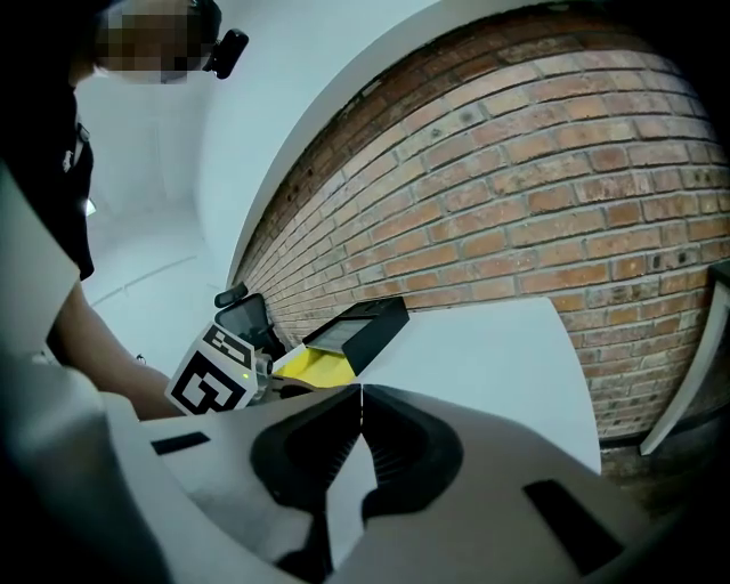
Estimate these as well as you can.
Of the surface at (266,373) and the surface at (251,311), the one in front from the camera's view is the surface at (266,373).
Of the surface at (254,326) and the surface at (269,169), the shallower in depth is the surface at (269,169).
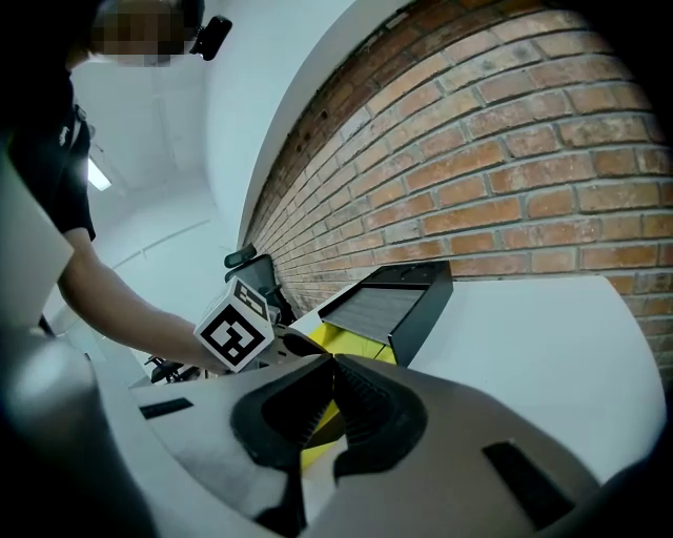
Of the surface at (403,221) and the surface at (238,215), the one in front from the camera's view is the surface at (403,221).
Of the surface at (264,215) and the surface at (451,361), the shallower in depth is the surface at (451,361).
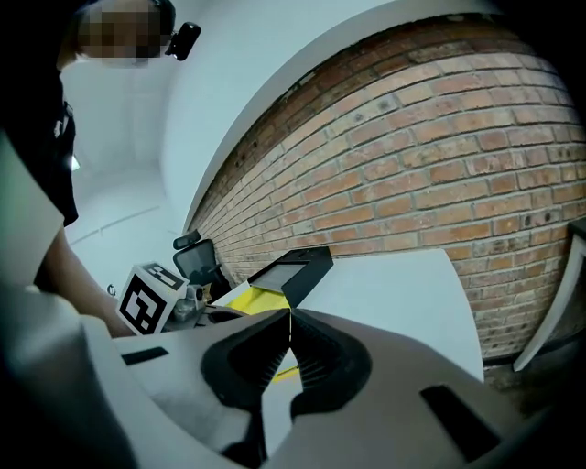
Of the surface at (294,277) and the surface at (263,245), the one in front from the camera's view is the surface at (294,277).
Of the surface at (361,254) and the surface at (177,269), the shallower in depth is the surface at (361,254).
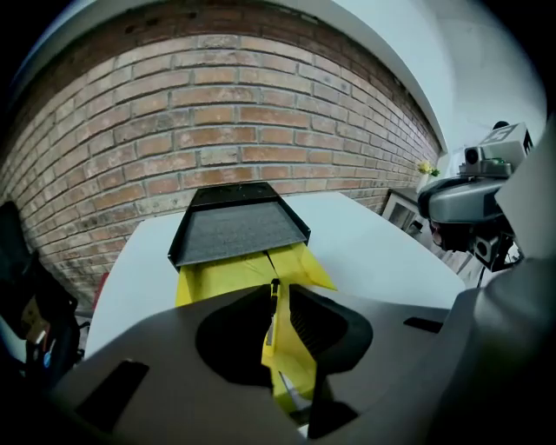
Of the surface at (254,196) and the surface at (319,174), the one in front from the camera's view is the surface at (254,196).
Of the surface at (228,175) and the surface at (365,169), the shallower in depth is the surface at (228,175).
